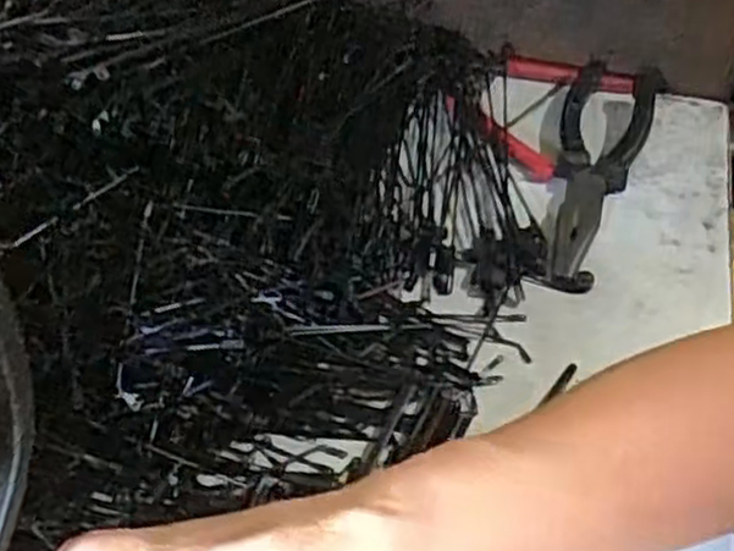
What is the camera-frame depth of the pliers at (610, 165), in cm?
51.8
